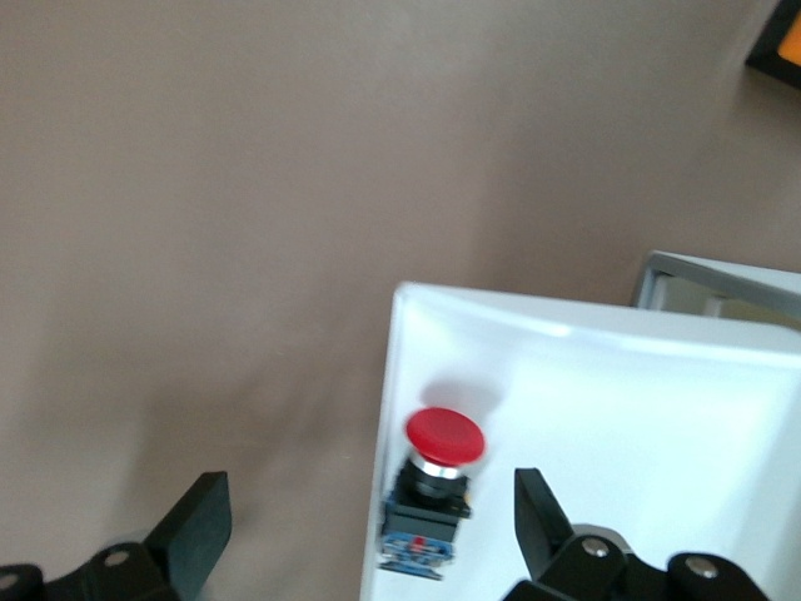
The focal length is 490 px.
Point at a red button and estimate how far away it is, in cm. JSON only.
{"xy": [443, 435], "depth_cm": 21.3}
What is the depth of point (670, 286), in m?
0.355
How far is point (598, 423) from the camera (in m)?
0.232
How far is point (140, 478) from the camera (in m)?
0.417
